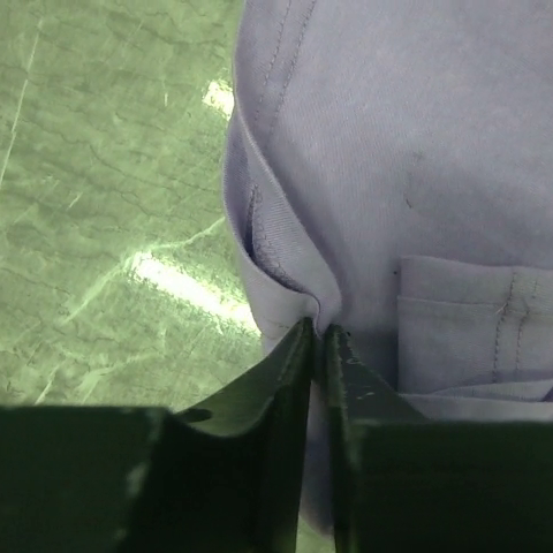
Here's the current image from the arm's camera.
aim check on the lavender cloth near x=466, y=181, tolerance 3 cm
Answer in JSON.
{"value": false}
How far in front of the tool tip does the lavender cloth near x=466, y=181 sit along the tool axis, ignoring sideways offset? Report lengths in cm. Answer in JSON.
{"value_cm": 3}
